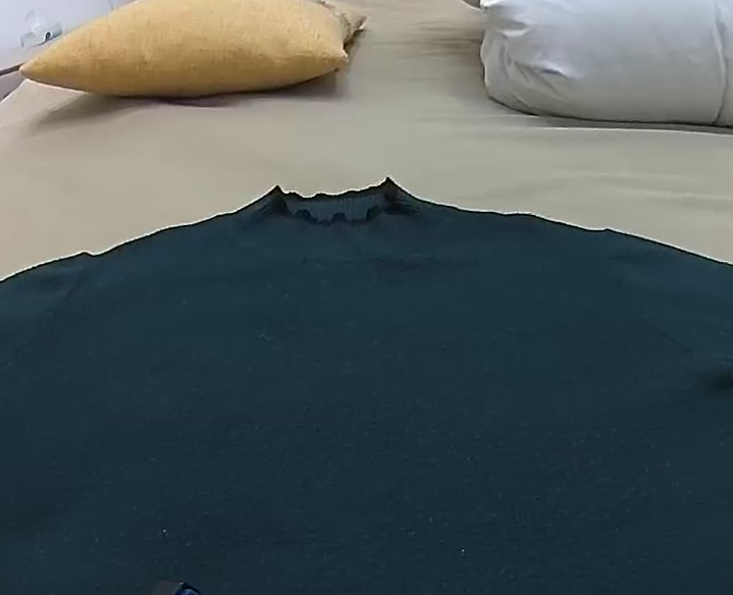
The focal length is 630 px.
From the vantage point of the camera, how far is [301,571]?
0.222 m

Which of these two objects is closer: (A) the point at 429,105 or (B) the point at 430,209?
(B) the point at 430,209

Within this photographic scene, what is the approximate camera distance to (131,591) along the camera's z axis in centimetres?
21.9

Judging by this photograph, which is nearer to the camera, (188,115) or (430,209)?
(430,209)

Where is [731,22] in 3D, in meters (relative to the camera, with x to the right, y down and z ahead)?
(0.328, -0.283, 0.489)

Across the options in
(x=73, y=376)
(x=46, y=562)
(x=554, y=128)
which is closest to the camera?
(x=46, y=562)

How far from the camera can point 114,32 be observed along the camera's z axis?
0.692m

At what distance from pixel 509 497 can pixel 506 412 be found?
4.9cm

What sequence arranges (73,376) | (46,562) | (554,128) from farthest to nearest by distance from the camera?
(554,128) → (73,376) → (46,562)

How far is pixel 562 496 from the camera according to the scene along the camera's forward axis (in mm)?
235

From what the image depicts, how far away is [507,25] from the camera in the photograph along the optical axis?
0.558 metres

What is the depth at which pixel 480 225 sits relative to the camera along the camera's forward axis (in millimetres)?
417

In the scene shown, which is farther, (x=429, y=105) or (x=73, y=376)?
(x=429, y=105)

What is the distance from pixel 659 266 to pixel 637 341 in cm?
8.2

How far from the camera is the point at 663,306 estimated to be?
327mm

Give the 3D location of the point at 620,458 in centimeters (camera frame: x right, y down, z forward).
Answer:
(10.8, 6.7, 24.6)

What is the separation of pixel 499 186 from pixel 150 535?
0.355 meters

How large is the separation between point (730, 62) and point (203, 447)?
56.7cm

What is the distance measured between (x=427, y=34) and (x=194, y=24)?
0.409m

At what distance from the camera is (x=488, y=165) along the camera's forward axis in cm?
50.8

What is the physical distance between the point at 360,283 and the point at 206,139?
0.328m

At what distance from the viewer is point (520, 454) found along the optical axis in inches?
10.08

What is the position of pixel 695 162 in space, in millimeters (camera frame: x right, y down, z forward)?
(289, -134, 507)
